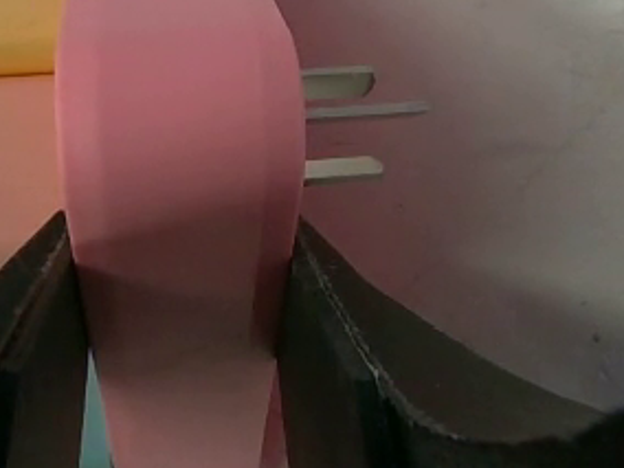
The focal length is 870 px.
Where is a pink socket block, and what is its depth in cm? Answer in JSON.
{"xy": [179, 84], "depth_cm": 10.9}
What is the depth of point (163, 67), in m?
0.109
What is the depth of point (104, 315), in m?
0.128
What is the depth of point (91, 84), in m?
0.107
